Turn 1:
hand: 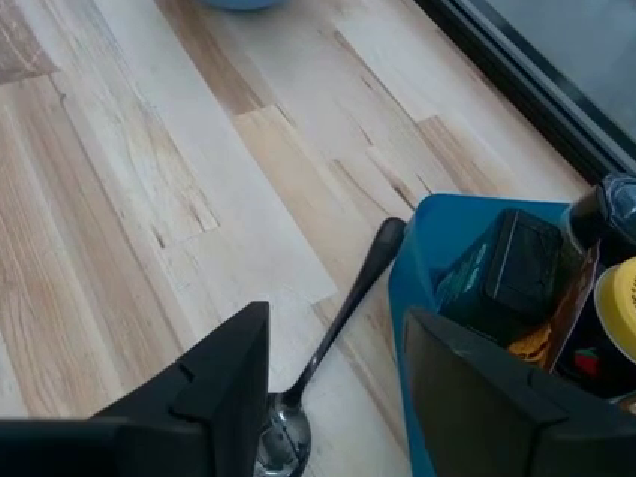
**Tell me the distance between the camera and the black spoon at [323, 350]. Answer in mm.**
271 mm

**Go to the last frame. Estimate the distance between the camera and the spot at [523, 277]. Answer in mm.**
226 mm

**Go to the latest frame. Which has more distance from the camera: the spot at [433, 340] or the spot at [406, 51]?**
the spot at [406, 51]

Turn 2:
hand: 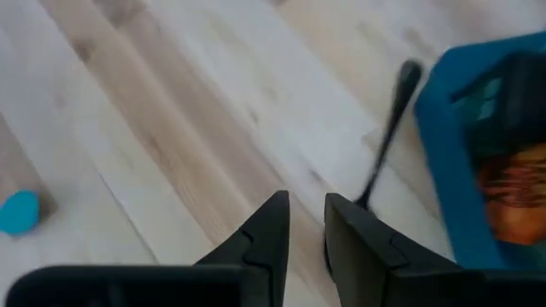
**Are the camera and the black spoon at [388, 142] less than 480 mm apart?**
yes

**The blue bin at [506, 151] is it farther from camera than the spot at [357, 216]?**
yes

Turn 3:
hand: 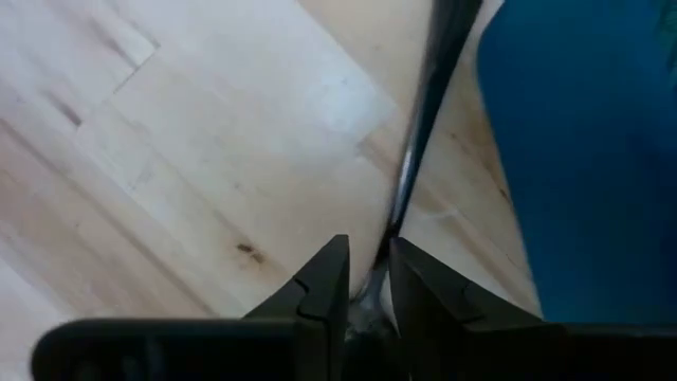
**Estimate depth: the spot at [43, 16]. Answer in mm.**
113 mm

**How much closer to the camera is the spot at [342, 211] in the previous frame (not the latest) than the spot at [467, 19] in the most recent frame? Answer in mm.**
35 mm

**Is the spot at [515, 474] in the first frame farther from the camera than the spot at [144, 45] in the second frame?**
no

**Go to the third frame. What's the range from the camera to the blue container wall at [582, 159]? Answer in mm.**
125 mm

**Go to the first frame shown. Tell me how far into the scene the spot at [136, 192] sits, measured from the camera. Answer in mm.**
301 mm

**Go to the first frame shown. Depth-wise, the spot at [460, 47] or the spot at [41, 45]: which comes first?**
the spot at [41, 45]

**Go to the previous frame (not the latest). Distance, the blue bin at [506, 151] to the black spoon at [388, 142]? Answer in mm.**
85 mm

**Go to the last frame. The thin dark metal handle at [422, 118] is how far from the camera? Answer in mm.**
122 mm

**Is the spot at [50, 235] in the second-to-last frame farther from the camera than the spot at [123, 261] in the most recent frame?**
yes

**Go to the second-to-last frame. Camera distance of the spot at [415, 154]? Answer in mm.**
261 mm

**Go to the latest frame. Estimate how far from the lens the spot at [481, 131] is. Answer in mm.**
124 mm

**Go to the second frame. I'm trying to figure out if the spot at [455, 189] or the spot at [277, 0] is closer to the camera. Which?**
the spot at [455, 189]

